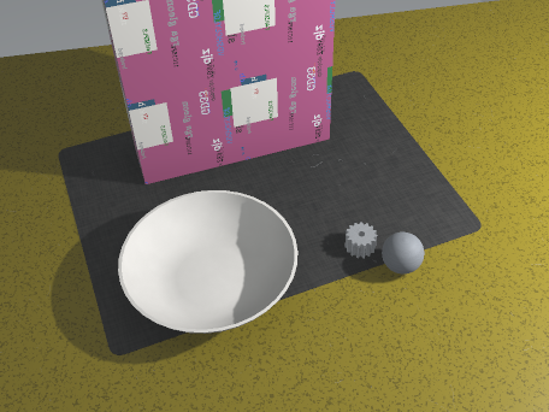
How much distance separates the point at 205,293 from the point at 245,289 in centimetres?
3.7

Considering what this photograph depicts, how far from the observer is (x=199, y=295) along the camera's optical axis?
66.3 centimetres

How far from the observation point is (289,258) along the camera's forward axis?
660 millimetres

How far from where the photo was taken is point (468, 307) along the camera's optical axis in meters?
0.651

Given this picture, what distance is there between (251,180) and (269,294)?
0.164 meters

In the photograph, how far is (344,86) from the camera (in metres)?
0.875

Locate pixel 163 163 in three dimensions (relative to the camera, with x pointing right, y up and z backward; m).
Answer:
(-0.119, 0.046, -0.753)

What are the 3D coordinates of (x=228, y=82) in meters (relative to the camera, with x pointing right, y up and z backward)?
(-0.047, 0.124, -0.704)

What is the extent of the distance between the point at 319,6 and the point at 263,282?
0.270m

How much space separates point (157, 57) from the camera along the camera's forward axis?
0.656 m

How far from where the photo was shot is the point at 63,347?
0.635 meters

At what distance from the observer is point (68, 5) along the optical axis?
106.99 inches

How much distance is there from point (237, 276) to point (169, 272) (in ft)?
0.218

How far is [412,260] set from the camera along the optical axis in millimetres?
652

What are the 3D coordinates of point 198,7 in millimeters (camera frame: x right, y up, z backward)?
(-69, 179, -632)

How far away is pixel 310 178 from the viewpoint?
2.518 feet
